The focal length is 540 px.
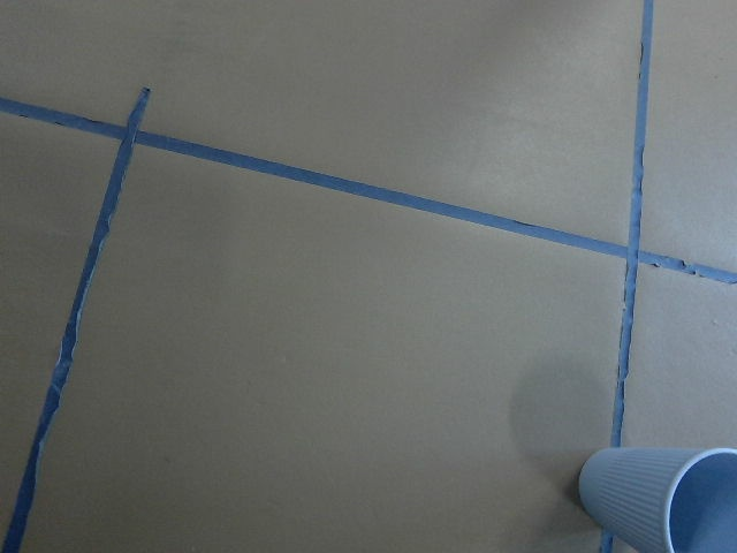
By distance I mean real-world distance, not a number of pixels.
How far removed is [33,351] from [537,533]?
36.8 centimetres

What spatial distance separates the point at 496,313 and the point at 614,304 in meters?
0.10

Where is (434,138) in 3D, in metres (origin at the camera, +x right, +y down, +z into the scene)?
(0.052, -0.111, 0.423)

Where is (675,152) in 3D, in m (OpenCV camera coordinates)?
(0.266, -0.110, 0.464)

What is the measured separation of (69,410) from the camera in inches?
13.57

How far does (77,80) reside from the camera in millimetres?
380

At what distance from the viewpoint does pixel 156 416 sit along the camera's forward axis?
1.160ft

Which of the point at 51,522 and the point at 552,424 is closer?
the point at 51,522

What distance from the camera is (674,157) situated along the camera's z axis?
46.2 cm

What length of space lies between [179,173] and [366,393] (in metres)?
0.21

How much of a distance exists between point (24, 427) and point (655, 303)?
0.47 meters

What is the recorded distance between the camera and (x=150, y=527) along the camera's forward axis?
1.123 feet

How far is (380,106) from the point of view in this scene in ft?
1.38

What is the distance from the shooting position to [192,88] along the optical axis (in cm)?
39.4

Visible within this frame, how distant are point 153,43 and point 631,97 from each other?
0.39 metres

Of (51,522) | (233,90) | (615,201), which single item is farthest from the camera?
(615,201)

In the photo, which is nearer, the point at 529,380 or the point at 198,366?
the point at 198,366

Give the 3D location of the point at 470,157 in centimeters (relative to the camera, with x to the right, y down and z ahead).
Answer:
(8.1, -9.7, 42.7)

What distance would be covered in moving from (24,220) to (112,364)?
0.11 metres

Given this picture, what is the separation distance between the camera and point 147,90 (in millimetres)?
388

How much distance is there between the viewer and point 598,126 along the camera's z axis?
454 millimetres

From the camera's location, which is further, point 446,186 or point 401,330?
point 446,186

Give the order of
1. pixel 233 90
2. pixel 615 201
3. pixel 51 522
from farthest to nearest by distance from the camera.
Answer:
pixel 615 201, pixel 233 90, pixel 51 522
